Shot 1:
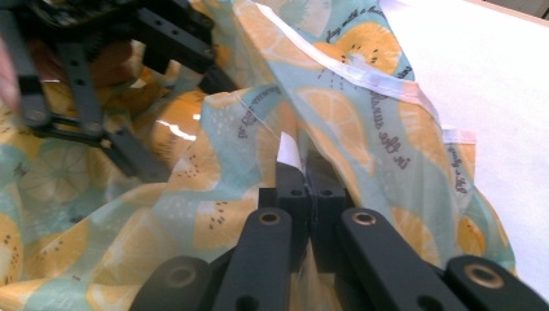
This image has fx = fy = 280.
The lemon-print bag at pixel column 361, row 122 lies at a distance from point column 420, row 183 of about 0.029m.
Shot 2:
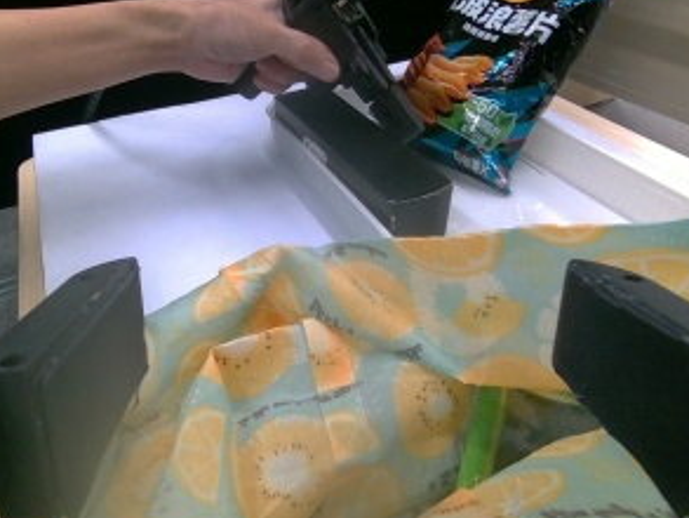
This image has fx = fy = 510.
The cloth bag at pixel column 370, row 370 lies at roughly 0.216m from the camera.
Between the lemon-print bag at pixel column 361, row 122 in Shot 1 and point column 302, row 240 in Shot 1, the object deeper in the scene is the lemon-print bag at pixel column 361, row 122 in Shot 1.
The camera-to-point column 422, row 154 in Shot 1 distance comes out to 0.093m.
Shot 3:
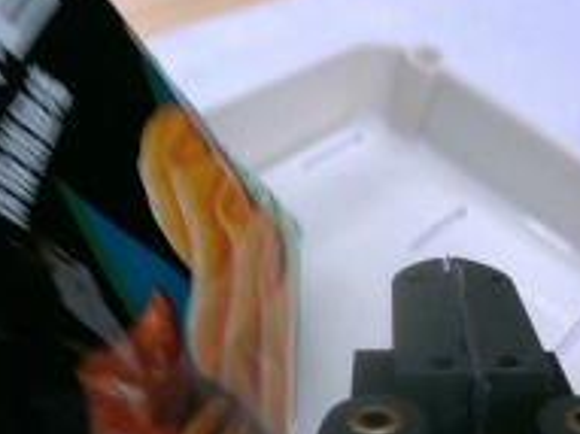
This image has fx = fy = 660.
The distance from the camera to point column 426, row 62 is 0.264m.
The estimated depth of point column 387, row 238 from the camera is 0.242m.
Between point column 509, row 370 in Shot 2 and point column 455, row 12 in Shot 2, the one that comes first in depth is point column 509, row 370 in Shot 2.
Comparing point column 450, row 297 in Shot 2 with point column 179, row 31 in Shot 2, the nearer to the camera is point column 450, row 297 in Shot 2.
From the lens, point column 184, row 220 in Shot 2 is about 0.398m away.
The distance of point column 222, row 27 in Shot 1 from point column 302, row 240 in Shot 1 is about 0.161m.
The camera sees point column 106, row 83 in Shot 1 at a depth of 0.185m.
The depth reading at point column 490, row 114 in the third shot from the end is 0.236m.
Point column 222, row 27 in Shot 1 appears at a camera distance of 0.189m.
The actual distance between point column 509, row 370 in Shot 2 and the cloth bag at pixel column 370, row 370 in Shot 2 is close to 0.054m.
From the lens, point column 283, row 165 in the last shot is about 0.263m away.
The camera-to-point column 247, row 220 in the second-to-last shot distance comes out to 0.400m.
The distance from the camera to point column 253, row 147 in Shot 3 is 0.252m.
